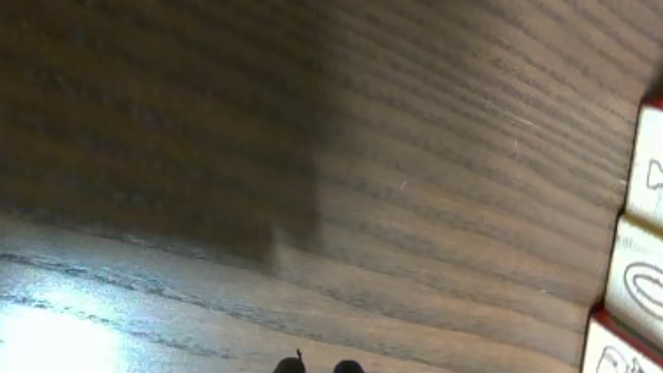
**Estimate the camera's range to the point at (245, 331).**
116 mm.

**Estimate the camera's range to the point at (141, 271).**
102 mm.

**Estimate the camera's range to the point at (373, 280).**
125 mm.

